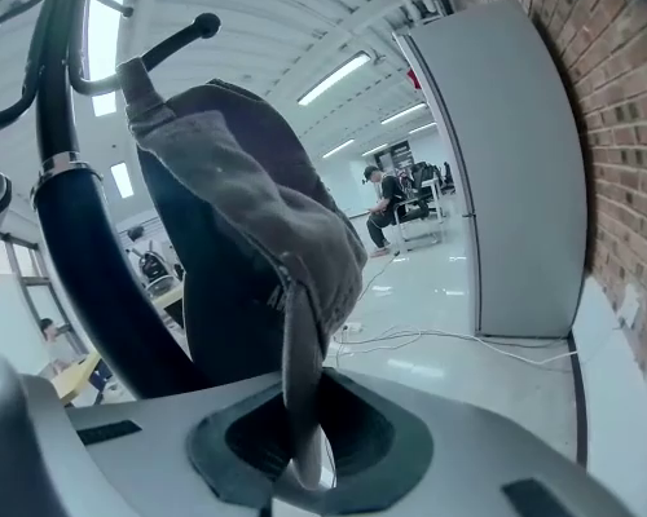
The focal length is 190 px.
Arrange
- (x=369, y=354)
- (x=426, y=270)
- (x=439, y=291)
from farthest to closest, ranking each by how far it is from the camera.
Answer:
(x=426, y=270) > (x=439, y=291) > (x=369, y=354)

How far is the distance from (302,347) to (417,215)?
9.316 feet

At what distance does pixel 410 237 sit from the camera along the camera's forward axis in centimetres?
310.5

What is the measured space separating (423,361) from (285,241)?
1195 millimetres

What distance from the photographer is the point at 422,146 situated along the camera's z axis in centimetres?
395.9

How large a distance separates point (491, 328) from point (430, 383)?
43.6 cm

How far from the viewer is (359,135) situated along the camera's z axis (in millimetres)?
4057

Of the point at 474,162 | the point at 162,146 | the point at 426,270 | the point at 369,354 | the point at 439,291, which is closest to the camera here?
the point at 162,146

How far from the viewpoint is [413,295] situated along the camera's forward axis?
5.387 ft

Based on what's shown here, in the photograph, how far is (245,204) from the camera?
0.299ft

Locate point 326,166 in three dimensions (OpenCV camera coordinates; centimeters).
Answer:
(8.2, -215.3, 429.7)

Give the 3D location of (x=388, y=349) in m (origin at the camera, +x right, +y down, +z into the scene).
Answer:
(0.426, 0.586, 1.148)

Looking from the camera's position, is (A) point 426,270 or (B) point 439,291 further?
(A) point 426,270

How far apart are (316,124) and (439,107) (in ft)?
13.71

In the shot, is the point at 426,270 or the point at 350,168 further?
the point at 350,168

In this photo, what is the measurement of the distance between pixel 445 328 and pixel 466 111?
1.21 meters

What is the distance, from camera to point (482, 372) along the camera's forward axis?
700mm

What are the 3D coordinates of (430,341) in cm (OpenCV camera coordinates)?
(66.3, 50.8, 105.5)

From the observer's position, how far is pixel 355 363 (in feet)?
3.73

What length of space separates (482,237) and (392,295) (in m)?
1.15

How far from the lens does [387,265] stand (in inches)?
95.41

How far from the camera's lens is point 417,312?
141.7cm

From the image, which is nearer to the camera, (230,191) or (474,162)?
(230,191)
